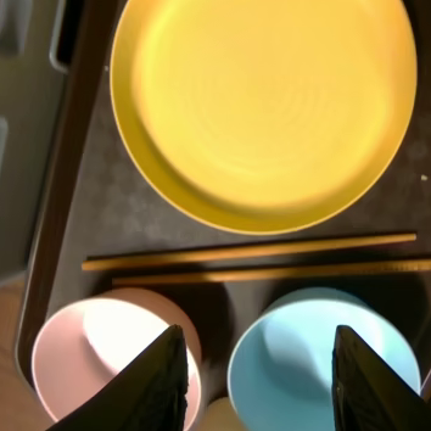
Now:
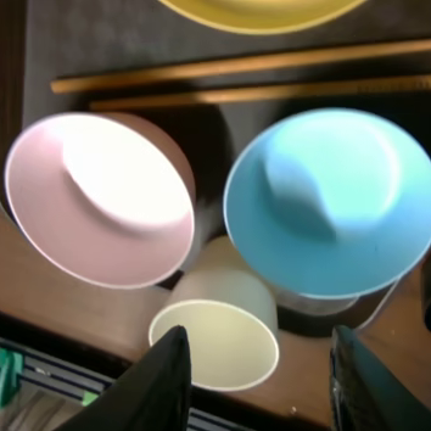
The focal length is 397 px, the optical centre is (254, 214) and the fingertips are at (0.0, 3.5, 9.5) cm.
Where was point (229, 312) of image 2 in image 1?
out of view
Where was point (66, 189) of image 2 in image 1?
[82, 352]
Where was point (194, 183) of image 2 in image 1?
[200, 349]
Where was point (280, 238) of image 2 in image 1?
[278, 400]
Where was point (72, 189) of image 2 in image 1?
[87, 352]
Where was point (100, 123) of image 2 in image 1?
[120, 306]
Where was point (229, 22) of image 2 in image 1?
[233, 225]
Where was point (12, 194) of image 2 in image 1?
[36, 361]
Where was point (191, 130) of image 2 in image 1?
[199, 303]
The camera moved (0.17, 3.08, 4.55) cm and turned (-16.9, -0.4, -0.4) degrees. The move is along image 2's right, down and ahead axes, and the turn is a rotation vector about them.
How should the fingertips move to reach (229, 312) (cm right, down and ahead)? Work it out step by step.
Match in image 1: out of view, so can't triangulate
Estimated depth ≈ 27.2 cm
Right of the camera = (x - centre x) * depth / focal length = (229 - 254) * 27.2 / 397 = -1.7 cm
Down from the camera = (y - centre y) * depth / focal length = (312 - 214) * 27.2 / 397 = 6.7 cm
Offset = (right, down, depth) - fingertips = (-1.7, 6.7, 27.2) - (0.0, 3.5, 9.5) = (-1.7, 3.2, 17.7) cm
Would the fingertips close on that exact spot? no
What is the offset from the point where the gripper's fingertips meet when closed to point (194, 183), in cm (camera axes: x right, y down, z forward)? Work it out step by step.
Match in image 1: (200, 349)
Lens distortion: small
With the camera's turn undone = (200, 349) rotated by (16.9, 0.4, 0.4) degrees = (205, 227)
Disparity in y = 227 - 183 = 44 px
Pixels from centre = 227 - 214 = 13 px
Depth = (focal length * move down - pixels from centre * move ahead) / disparity = (397 * 3.08 - 13 * 4.55) / 44 = (1222.76 - 59.15) / 44 = 1163.61 / 44 = 26.4 cm
Right of the camera = (x - centre x) * depth / focal length = (194 - 254) * 26.4 / 397 = -4.0 cm
Down from the camera = (y - centre y) * depth / focal length = (183 - 214) * 26.4 / 397 = -2.1 cm
Offset = (right, down, depth) - fingertips = (-4.0, -2.1, 26.4) - (0.0, 3.5, 9.5) = (-4.0, -5.6, 16.9) cm
Would the fingertips close on that exact spot? no
